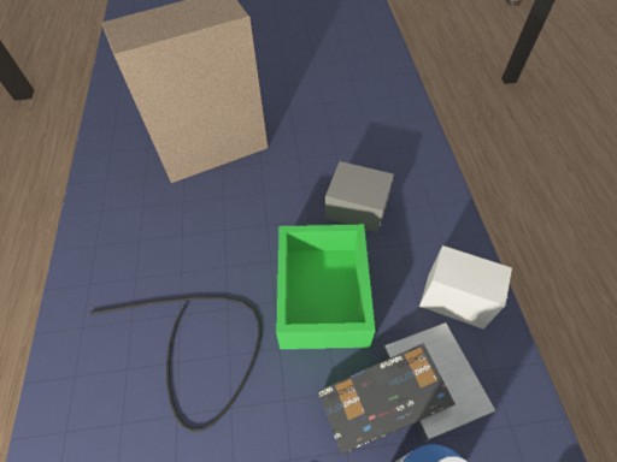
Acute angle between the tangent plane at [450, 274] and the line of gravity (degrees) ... 90
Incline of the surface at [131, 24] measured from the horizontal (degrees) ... 0
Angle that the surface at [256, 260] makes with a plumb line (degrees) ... 90
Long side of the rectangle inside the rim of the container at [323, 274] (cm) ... 11.3
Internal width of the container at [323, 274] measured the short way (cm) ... 8.3
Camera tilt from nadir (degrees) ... 33
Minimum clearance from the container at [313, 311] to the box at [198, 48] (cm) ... 17.1
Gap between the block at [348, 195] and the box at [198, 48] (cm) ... 12.6
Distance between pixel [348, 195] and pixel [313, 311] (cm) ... 14.8
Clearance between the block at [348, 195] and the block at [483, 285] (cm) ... 8.4
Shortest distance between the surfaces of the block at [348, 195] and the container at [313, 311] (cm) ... 2.9
